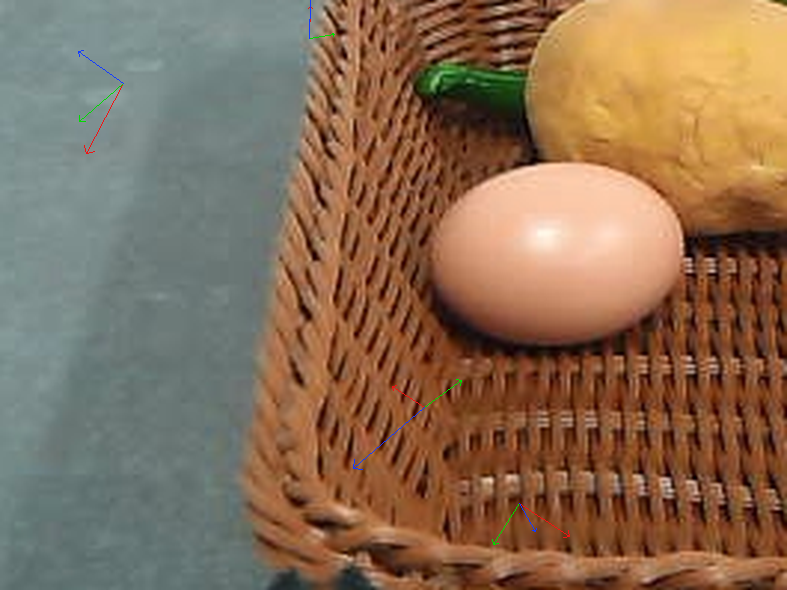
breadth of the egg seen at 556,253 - 2 in
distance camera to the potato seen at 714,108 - 13 in
